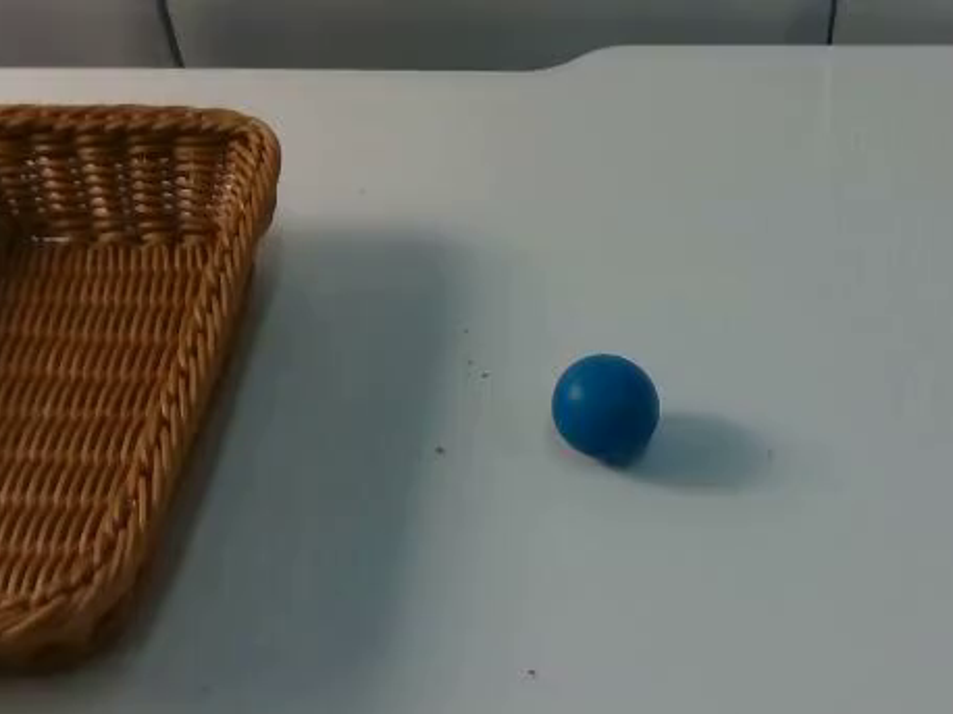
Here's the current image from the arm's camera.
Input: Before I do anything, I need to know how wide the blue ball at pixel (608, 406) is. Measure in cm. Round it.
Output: 4 centimeters.
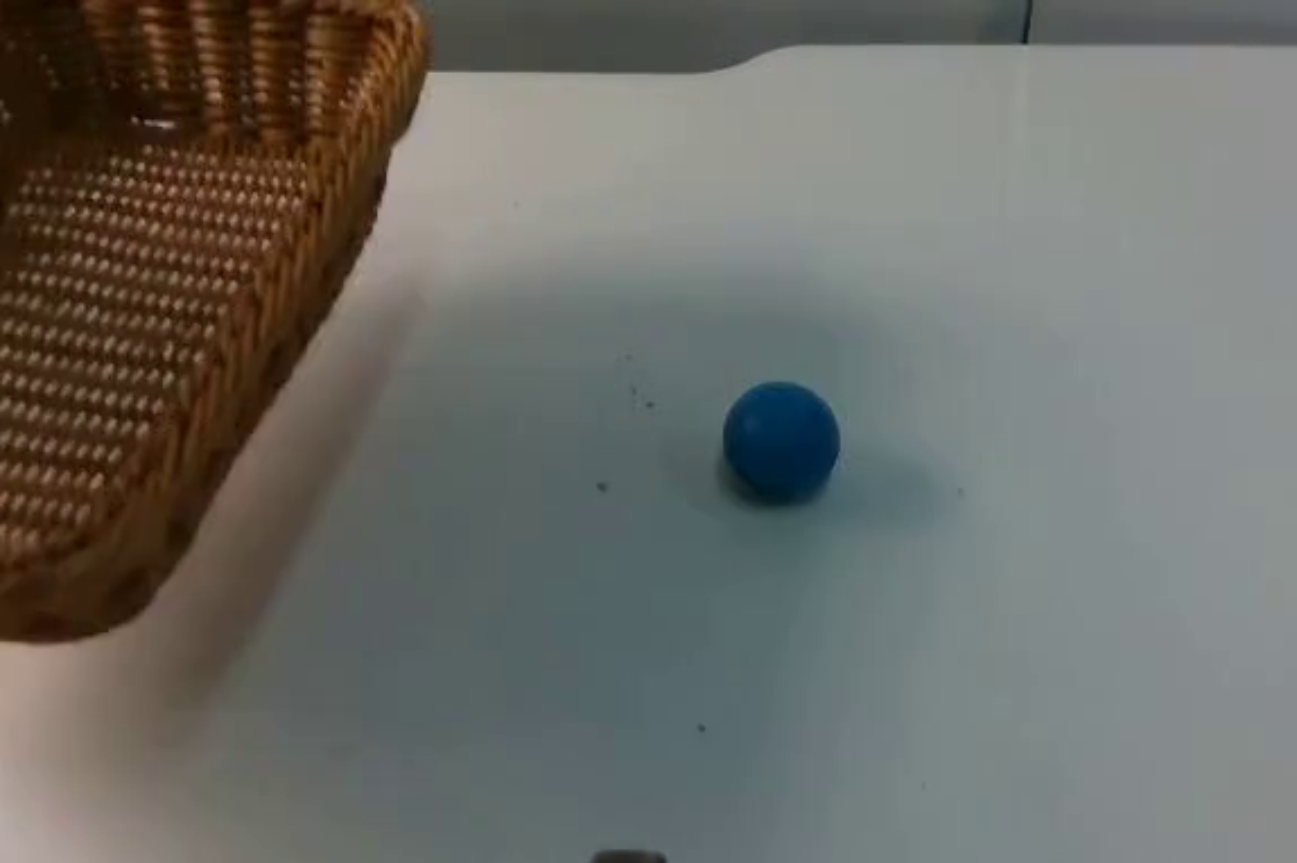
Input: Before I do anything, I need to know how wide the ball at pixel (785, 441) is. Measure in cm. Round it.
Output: 4 centimeters.
